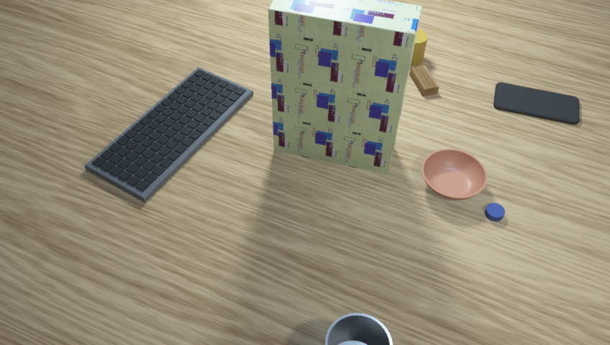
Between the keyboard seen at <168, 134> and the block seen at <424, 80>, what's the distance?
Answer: 48.3 centimetres
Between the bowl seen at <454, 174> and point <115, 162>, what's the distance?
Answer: 56.2 centimetres
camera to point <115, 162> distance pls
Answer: 94.6 centimetres
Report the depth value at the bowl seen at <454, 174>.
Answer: 95.7 centimetres
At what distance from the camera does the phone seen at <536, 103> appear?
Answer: 106.6 centimetres
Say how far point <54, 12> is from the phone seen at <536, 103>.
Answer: 101.4 centimetres
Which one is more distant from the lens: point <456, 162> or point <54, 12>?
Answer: point <54, 12>
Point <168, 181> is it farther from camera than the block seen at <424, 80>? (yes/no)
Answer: no
